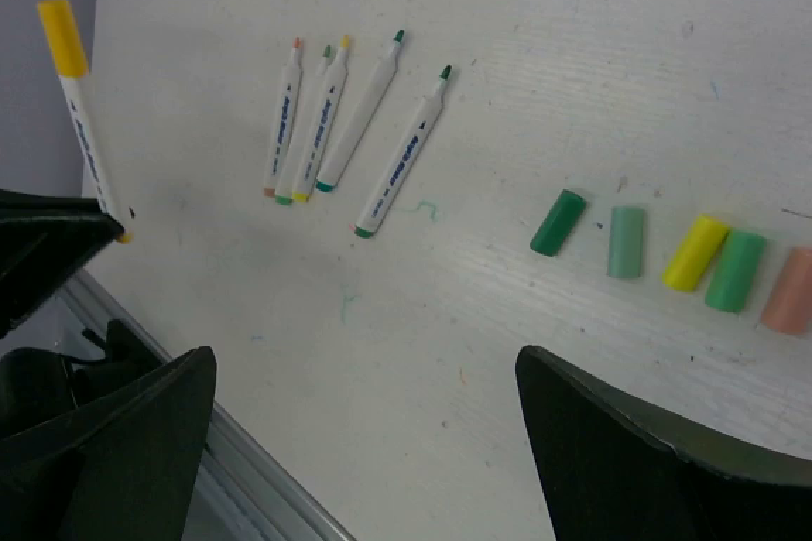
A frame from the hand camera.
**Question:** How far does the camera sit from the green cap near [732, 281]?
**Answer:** 205 millimetres

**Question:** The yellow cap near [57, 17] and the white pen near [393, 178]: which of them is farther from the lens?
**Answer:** The white pen

